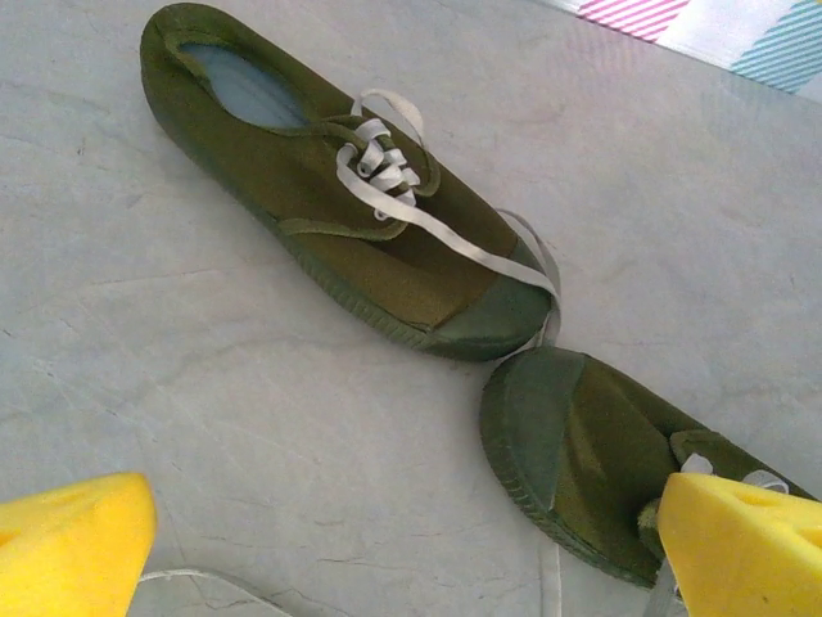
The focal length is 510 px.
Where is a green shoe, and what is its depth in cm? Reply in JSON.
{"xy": [583, 446], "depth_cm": 25.0}
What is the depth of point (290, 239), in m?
0.262
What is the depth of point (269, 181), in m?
0.252
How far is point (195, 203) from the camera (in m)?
0.281
